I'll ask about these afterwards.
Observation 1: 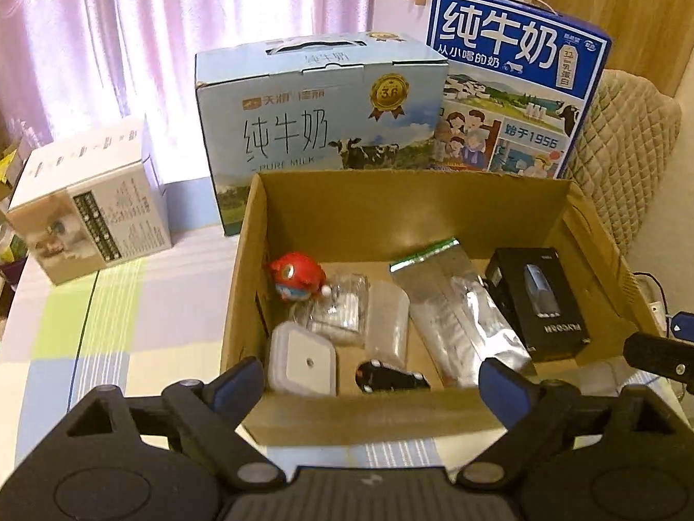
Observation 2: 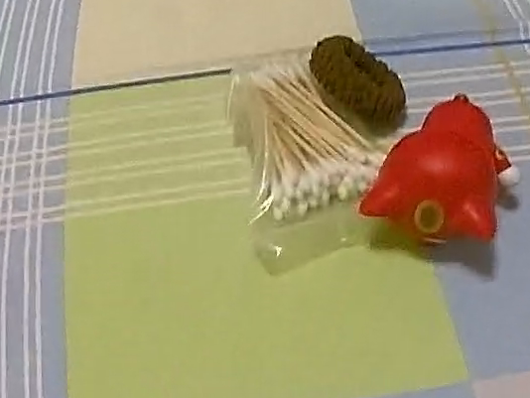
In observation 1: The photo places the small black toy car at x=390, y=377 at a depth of 32.5 centimetres.
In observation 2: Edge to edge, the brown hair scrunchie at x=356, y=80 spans 5.1 centimetres.
